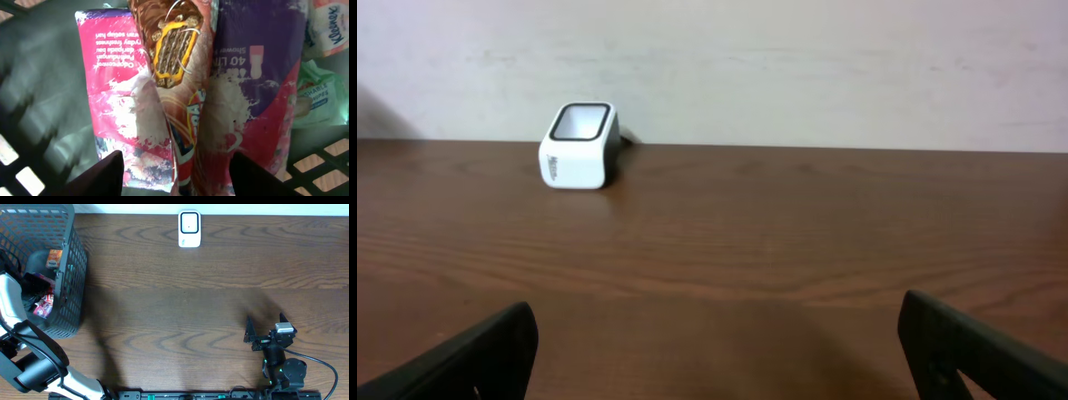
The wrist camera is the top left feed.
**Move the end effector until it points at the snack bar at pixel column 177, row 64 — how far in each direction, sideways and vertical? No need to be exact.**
0 centimeters to the right, 5 centimeters up

